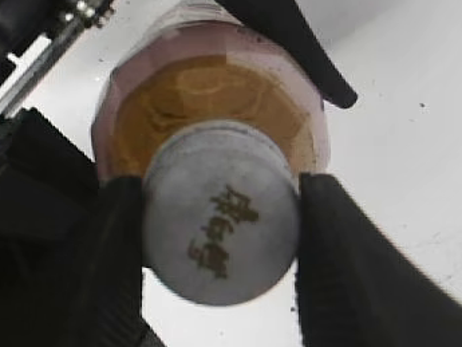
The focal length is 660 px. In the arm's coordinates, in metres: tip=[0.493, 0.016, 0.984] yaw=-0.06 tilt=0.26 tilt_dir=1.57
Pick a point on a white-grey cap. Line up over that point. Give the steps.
White-grey cap: pixel (221, 217)
Going straight down, the gripper lands at: (223, 227)
Error right in the image ≈ 0.000 m
Error up in the image ≈ 0.005 m
Image right, in the arm's axes = (cos(yaw), sin(yaw)) = (cos(-0.06), sin(-0.06)) = (0.998, -0.060)
Image up, in the arm's axes = (-sin(yaw), cos(yaw)) = (0.060, 0.998)
Move = error right × image right + error up × image up = 0.000 × (0.998, -0.060) + 0.005 × (0.060, 0.998) = (0.000, 0.005) m
Target = tip + move = (0.493, 0.016) + (0.000, 0.005) = (0.493, 0.021) m
Distance to move = √(0.000² + 0.005²) = 0.005 m
Lined up before the move (within 0.02 m)? 0.005 < 0.02, so yes
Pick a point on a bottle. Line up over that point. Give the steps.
Bottle: pixel (231, 141)
Going straight down, the gripper lands at: (223, 227)
Error right in the image ≈ 0.002 m
Error up in the image ≈ 0.017 m
Image right, in the arm's axes = (cos(yaw), sin(yaw)) = (cos(-0.06), sin(-0.06)) = (0.998, -0.060)
Image up, in the arm's axes = (-sin(yaw), cos(yaw)) = (0.060, 0.998)
Move = error right × image right + error up × image up = 0.002 × (0.998, -0.060) + 0.017 × (0.060, 0.998) = (0.003, 0.017) m
Target = tip + move = (0.493, 0.016) + (0.003, 0.017) = (0.496, 0.033) m
Distance to move = √(0.003² + 0.017²) = 0.017 m
Lined up before the move (within 0.02 m)? 0.017 < 0.02, so yes
